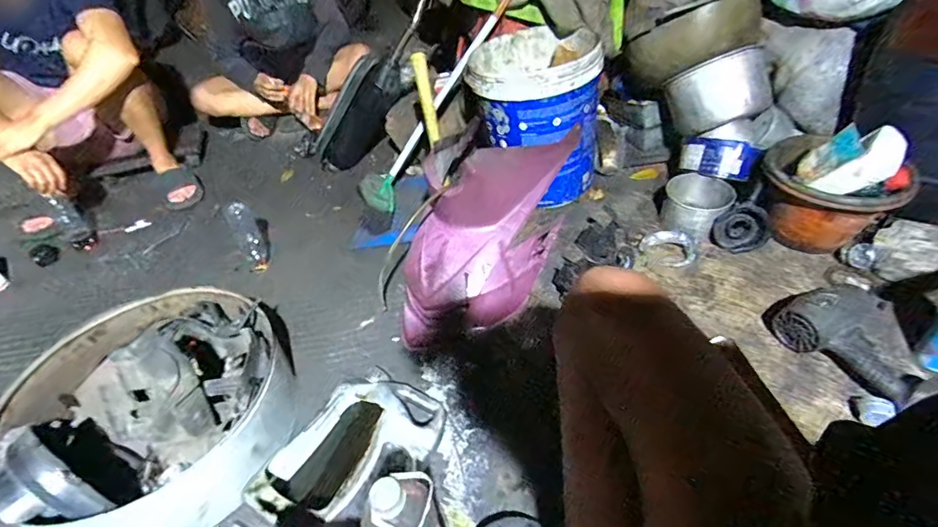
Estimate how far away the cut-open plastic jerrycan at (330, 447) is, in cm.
75.4
